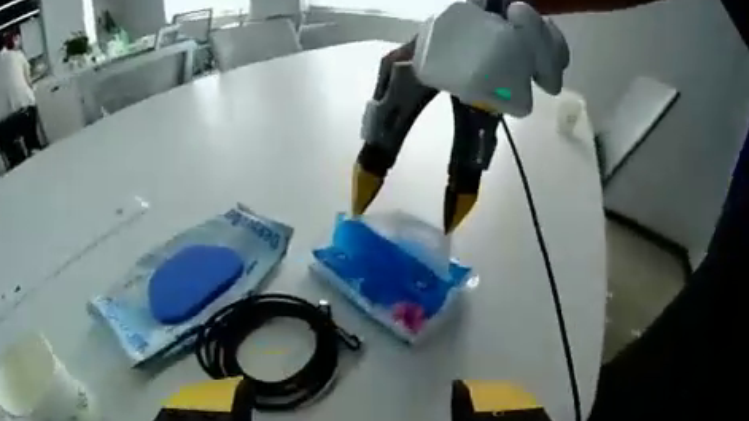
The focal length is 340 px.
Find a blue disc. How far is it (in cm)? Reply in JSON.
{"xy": [197, 274], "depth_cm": 31.1}
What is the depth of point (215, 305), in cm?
29.0
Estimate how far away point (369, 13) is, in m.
2.027
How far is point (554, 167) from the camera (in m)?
0.512
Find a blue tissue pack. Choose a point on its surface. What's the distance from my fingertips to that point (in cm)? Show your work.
Where the fingertips would meet: pixel (363, 352), depth ≈ 12.4 cm
Blue tissue pack: pixel (388, 261), depth ≈ 31.9 cm
Forward = object depth - fingertip depth = 31.9 - 12.4 = 19.5 cm
Right of the fingertips ≈ 2.1 cm
Down from the fingertips ≈ -1.3 cm
Distance = sqrt(forward^2 + right^2 + down^2) = sqrt(19.5^2 + 2.1^2 + (-1.3)^2) = 19.7 cm
